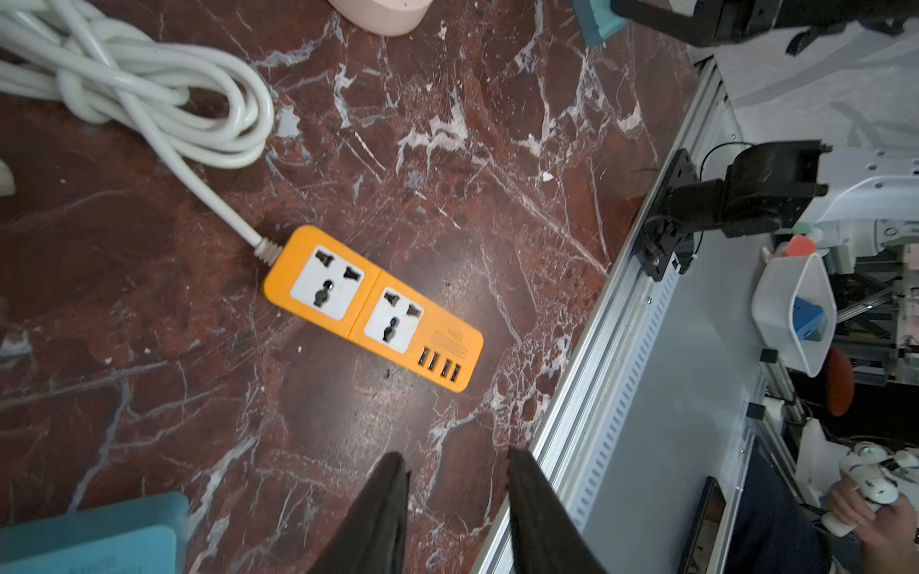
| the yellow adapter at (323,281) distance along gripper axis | 116 millimeters |
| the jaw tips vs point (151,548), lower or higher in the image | higher |
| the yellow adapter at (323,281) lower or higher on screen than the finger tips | higher |
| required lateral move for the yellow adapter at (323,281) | left |
